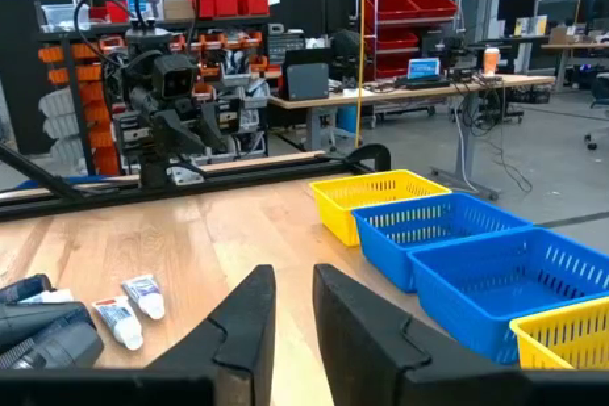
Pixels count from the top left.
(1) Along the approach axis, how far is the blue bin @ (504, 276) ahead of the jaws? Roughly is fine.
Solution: 27cm
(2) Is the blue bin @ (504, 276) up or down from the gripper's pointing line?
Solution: down
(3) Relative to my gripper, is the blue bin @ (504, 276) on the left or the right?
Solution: right
